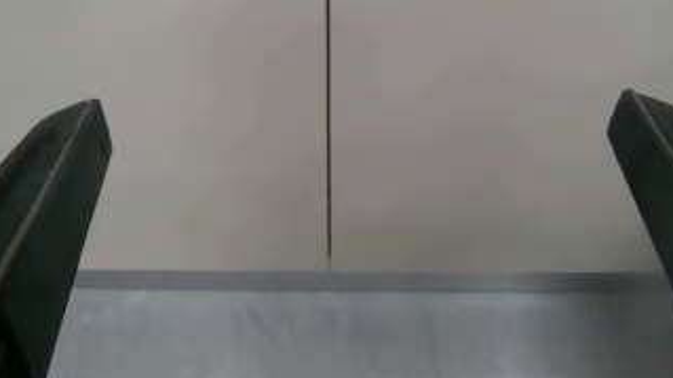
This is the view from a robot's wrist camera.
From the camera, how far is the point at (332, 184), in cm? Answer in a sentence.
The point at (332, 184) has a depth from the camera of 59.5 cm.
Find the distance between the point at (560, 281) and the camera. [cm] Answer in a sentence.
The point at (560, 281) appears at a camera distance of 79.1 cm.
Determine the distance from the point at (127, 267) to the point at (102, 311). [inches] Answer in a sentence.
A straight line from the point at (127, 267) to the point at (102, 311) would be 4.7 in long.
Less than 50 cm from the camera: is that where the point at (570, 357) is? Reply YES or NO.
NO
